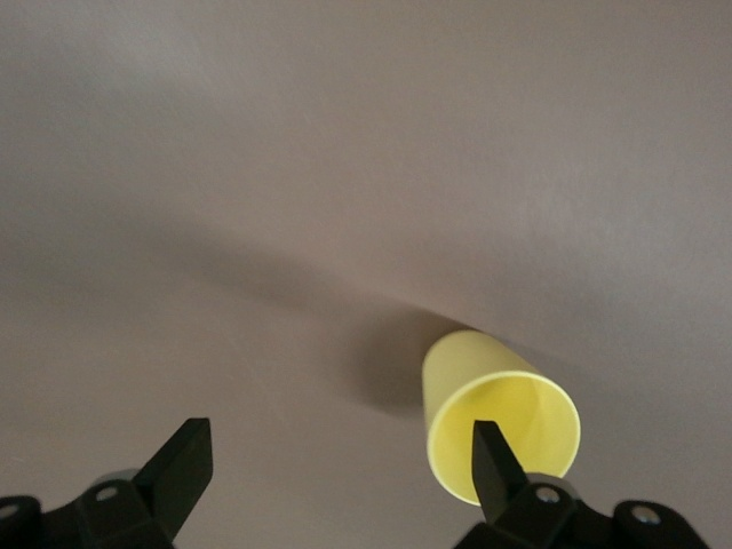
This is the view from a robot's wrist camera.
The estimated depth of the spot at (475, 432) from the camera is 5.7 in.
From where the picture was taken, the spot at (124, 17) is about 8.9 in away.
The estimated depth of the spot at (165, 476) from the camera is 4.7 in.
The spot at (248, 484) lies at a distance from the spot at (225, 517) of about 1.2 in.
The picture puts the spot at (188, 292) at a depth of 10.2 in.
